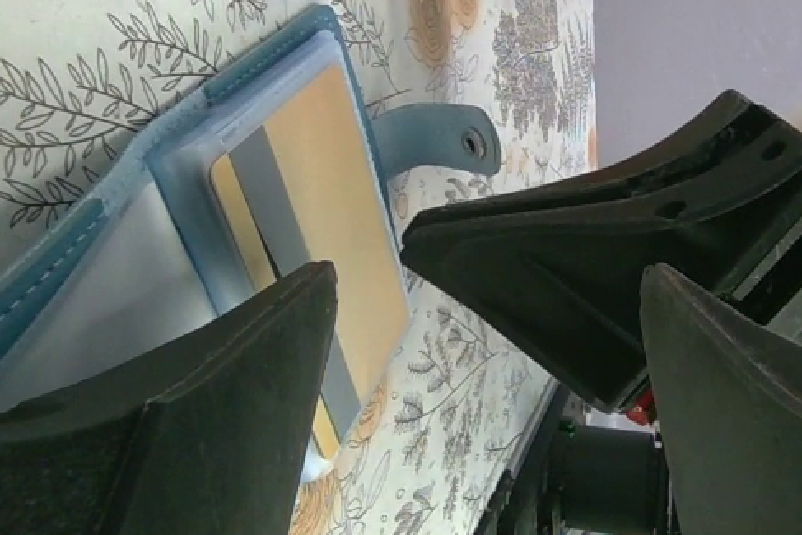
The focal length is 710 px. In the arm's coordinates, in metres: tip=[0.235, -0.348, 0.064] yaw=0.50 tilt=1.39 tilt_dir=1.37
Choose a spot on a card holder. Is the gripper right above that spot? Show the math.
Card holder: at (144, 264)
Going straight down, the gripper lands at: (248, 263)
Offset right in the picture ≈ -0.041 m
Offset up in the picture ≈ 0.005 m
Picture right, in the arm's axes = (cos(yaw), sin(yaw)) = (cos(0.50), sin(0.50)) = (0.878, 0.479)
Picture up, in the arm's axes = (-sin(yaw), cos(yaw)) = (-0.479, 0.878)
Move = offset right × picture right + offset up × picture up = -0.041 × (0.878, 0.479) + 0.005 × (-0.479, 0.878) = (-0.038, -0.015) m
New position = tip + move = (0.235, -0.348) + (-0.038, -0.015) = (0.197, -0.363) m
Distance to move = √((-0.038)² + (-0.015)²) = 0.041 m
Lined up (within 0.02 m)? 0.041 ≥ 0.02, so no
